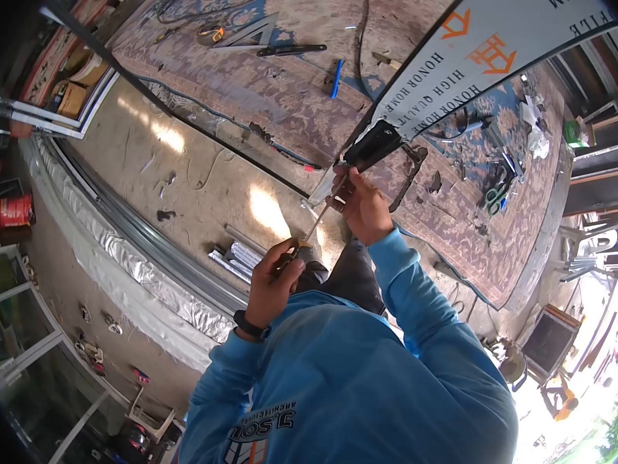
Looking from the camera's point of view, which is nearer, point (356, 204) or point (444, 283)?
point (356, 204)

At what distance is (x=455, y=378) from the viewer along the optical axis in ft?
0.671

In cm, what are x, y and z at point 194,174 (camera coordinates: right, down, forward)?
(-69.7, -35.0, 129.7)

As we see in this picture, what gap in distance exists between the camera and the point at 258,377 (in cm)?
37.8

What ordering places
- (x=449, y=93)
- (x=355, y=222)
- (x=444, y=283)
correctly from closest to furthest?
(x=449, y=93) → (x=355, y=222) → (x=444, y=283)

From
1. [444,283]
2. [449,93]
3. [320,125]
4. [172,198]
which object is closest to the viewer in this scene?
[449,93]

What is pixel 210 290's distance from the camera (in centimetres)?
135.0

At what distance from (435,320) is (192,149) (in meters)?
1.471

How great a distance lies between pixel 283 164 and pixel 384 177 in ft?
2.707

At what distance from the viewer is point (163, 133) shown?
1.239 meters

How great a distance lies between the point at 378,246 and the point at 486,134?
0.606m

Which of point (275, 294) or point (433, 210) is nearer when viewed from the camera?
point (275, 294)

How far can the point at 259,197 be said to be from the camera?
1319 mm

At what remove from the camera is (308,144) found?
0.564 metres

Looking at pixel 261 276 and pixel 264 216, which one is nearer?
pixel 261 276

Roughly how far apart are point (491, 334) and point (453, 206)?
172.8cm

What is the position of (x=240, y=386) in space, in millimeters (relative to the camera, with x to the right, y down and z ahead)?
(-123, 265, 337)

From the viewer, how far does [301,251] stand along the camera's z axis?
1.315 ft

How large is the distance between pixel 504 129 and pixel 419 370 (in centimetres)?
85.1

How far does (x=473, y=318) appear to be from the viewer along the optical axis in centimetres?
143.1

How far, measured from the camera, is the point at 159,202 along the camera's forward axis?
1.287m

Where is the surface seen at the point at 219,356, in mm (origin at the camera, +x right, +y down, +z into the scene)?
(-155, 208, 344)

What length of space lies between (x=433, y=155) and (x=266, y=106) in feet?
1.542
